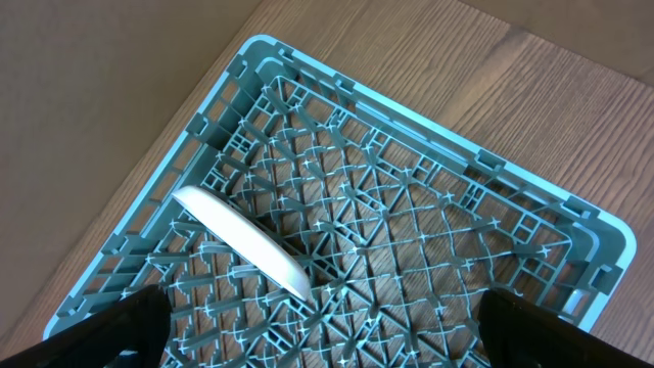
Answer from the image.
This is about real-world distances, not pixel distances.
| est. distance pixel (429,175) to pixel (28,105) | 49.0 centimeters. |
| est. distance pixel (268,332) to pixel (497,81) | 47.0 centimeters. |
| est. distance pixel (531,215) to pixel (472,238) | 7.5 centimeters. |
